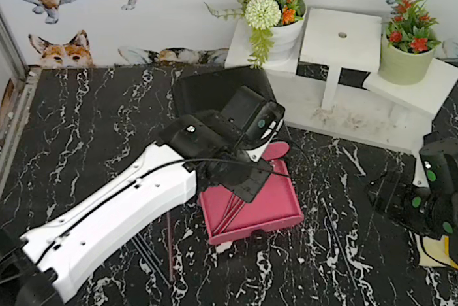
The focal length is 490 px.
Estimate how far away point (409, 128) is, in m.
1.099
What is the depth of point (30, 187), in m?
1.025
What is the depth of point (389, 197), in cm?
68.5
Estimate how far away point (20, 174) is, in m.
1.046
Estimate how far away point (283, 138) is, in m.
0.884
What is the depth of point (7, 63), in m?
1.214
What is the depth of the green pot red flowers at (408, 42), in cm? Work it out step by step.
Physical size ≈ 9.9 cm
Edges: (381, 37), (436, 48)
Size in pixels = √((436 - 381)² + (48 - 37)²) = 56 px
Distance = focal length · physical size / size in pixels = 490 · 9.9 / 56 = 86.6 cm
